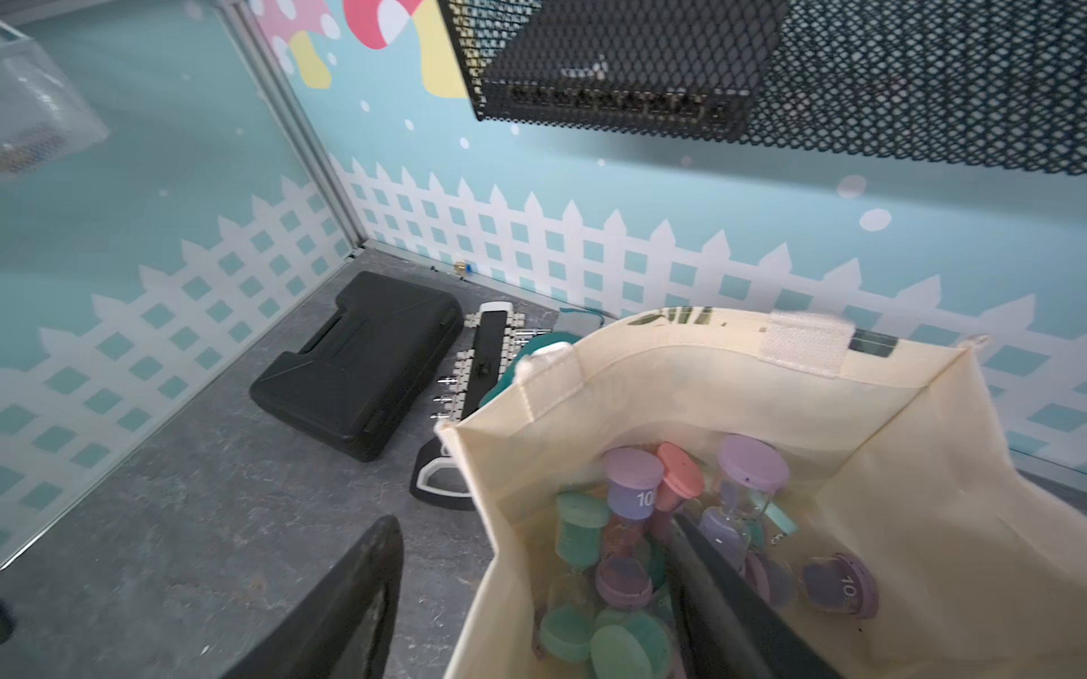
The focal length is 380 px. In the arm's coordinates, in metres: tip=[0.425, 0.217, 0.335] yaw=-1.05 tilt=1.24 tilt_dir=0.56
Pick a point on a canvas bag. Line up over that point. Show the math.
Canvas bag: pixel (907, 491)
Going straight down, the gripper lands at: (580, 675)
Offset right in the image ~ 0.204 m
Offset up in the image ~ 0.065 m
Image right, in the arm's axes = (cos(yaw), sin(yaw)) = (cos(-1.05), sin(-1.05)) = (0.498, -0.867)
Image up, in the arm's axes = (-sin(yaw), cos(yaw)) = (0.867, 0.498)
Move = offset right * image right + offset up * image up = 0.204 * (0.498, -0.867) + 0.065 * (0.867, 0.498) = (0.158, -0.144) m
Goal = tip + move = (0.425, 0.217) + (0.158, -0.144) = (0.583, 0.073) m
Distance to move = sqrt(0.158**2 + (-0.144)**2) = 0.214 m
Lined up before moving (within 0.02 m)? 0.214 >= 0.02, so no
